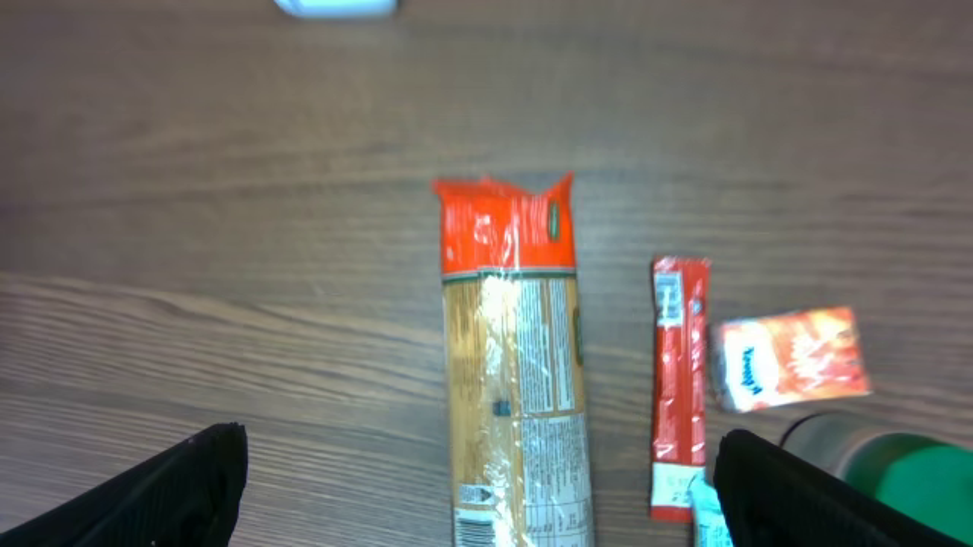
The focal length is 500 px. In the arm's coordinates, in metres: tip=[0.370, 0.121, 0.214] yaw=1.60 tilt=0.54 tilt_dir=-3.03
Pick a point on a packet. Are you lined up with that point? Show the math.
Packet: at (788, 359)
Spot straight below the gripper: (499, 368)
Offset right in the image ~ 0.163 m
Offset up in the image ~ 0.005 m
Image right, in the arm's axes = (cos(yaw), sin(yaw)) = (cos(1.60), sin(1.60)) = (-0.029, 1.000)
Image up, in the arm's axes = (-sin(yaw), cos(yaw)) = (-1.000, -0.029)
Move = offset right * image right + offset up * image up = 0.163 * (-0.029, 1.000) + 0.005 * (-1.000, -0.029) = (-0.010, 0.163) m
Goal = tip + move = (0.370, 0.121) + (-0.010, 0.163) = (0.360, 0.284) m
Length of the move = sqrt((-0.010)**2 + 0.163**2) = 0.163 m
Lined up (within 0.02 m)? 0.163 >= 0.02, so no
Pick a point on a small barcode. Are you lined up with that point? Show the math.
Small barcode: at (671, 278)
Spot straight below the gripper: (499, 368)
Offset right in the image ~ 0.106 m
Offset up in the image ~ 0.053 m
Image right, in the arm's axes = (cos(yaw), sin(yaw)) = (cos(1.60), sin(1.60)) = (-0.029, 1.000)
Image up, in the arm's axes = (-sin(yaw), cos(yaw)) = (-1.000, -0.029)
Move = offset right * image right + offset up * image up = 0.106 * (-0.029, 1.000) + 0.053 * (-1.000, -0.029) = (-0.056, 0.104) m
Goal = tip + move = (0.370, 0.121) + (-0.056, 0.104) = (0.314, 0.225) m
Length of the move = sqrt((-0.056)**2 + 0.104**2) = 0.118 m
Lined up (within 0.02 m)? 0.118 >= 0.02, so no
